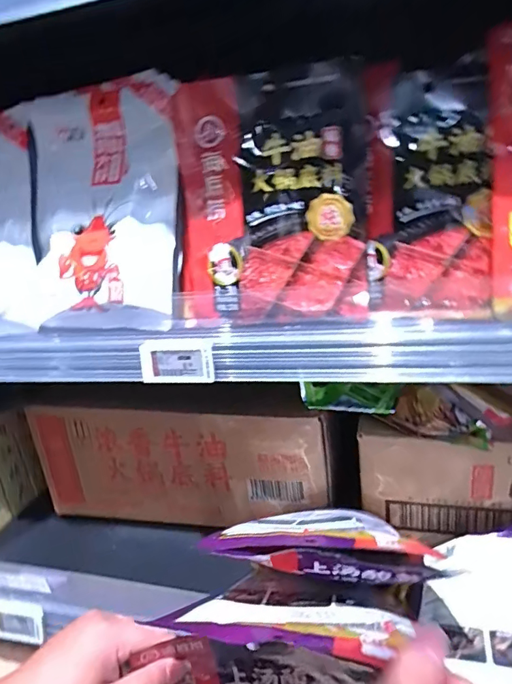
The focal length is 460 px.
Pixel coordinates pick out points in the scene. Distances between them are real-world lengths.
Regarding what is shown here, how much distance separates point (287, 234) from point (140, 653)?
0.346 m

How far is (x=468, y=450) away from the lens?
48.2 centimetres

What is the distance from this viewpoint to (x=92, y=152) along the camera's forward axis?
1.528 feet

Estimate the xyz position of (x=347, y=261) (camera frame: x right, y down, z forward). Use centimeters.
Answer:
(7.7, -6.8, 39.0)

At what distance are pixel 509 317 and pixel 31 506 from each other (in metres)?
0.679

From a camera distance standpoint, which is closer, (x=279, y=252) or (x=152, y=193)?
(x=279, y=252)

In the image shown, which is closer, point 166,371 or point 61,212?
point 166,371

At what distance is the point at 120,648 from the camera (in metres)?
0.332

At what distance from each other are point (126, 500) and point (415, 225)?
505 millimetres

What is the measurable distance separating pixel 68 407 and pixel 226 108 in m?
0.421

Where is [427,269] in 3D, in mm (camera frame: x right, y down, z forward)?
(147, -62, 395)

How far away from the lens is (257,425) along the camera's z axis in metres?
0.530

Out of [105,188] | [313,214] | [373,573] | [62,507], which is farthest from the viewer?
[62,507]

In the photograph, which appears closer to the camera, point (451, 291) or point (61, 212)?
point (451, 291)

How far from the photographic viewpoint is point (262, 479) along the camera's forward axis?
560mm

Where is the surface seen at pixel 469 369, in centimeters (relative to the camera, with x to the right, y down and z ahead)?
(16.9, 2.2, 36.4)

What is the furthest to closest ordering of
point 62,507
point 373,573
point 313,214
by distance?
point 62,507, point 313,214, point 373,573

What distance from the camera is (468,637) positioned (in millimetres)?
378

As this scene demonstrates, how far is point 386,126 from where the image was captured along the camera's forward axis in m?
0.399

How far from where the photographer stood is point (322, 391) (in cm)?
52.7

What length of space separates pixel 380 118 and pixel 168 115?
19.5 cm

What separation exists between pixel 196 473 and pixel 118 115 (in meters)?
0.413

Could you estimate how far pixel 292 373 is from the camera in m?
0.403
